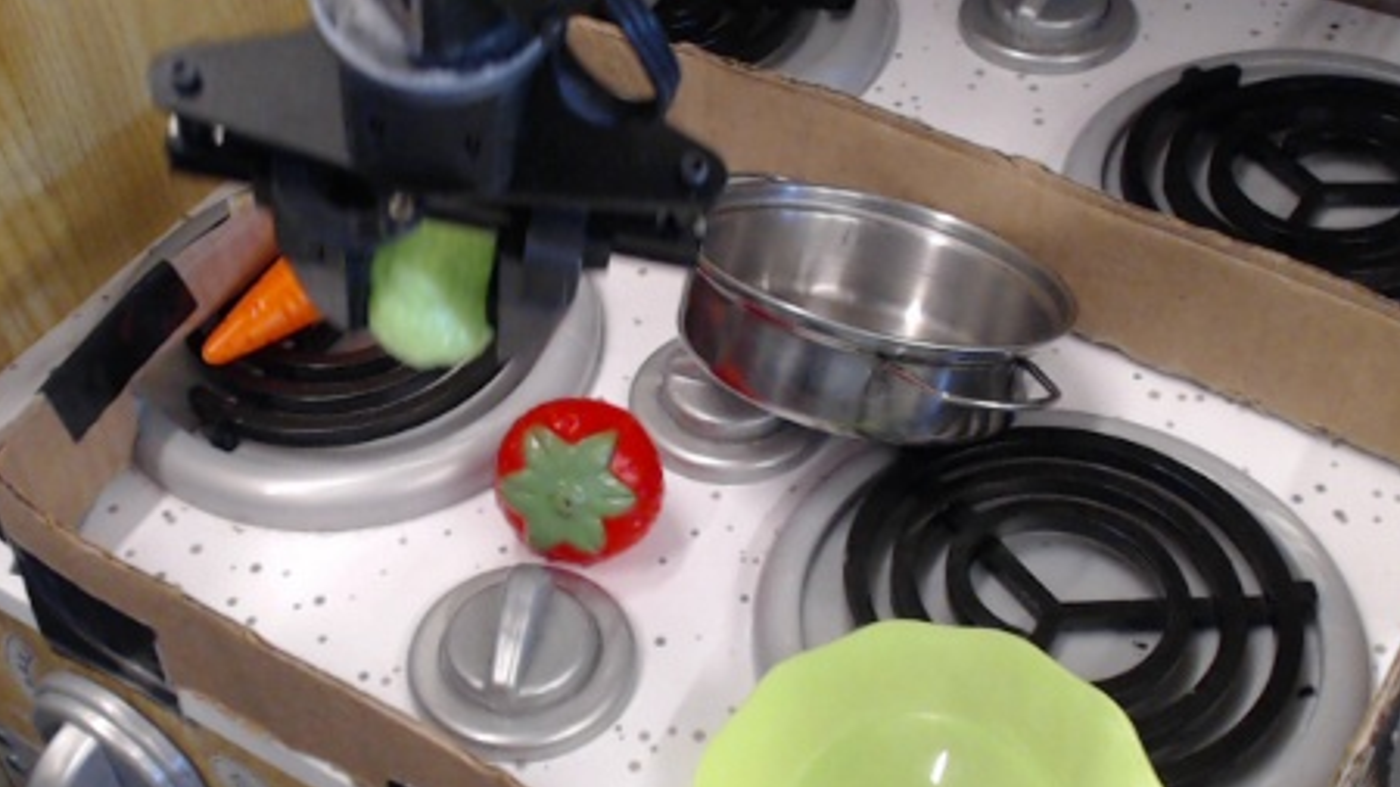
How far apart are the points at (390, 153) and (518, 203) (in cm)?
3.4
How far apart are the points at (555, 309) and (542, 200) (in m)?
0.035
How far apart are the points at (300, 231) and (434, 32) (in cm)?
8.2
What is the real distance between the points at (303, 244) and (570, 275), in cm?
5.0
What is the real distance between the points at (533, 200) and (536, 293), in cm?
2.9
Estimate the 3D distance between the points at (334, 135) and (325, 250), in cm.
3.0
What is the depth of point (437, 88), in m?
0.282
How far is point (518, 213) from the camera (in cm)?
34.6
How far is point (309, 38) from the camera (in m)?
0.334
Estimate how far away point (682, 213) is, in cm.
34.1
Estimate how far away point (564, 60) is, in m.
0.338
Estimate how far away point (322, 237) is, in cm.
34.7
